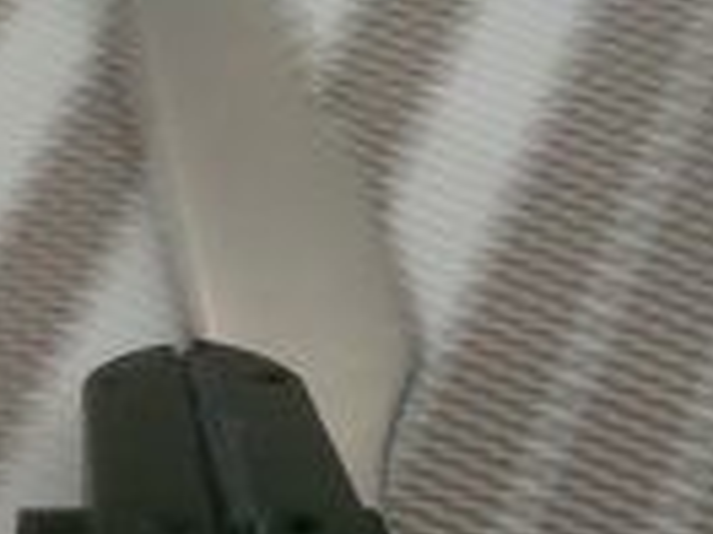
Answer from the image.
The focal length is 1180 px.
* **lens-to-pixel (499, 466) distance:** 11.7 cm.
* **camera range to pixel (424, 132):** 12.9 cm.
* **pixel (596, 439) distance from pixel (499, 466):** 1.0 cm.
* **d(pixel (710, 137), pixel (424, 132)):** 2.9 cm.
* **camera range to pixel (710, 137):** 13.3 cm.
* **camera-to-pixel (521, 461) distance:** 11.8 cm.
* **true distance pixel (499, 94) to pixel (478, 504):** 4.4 cm.
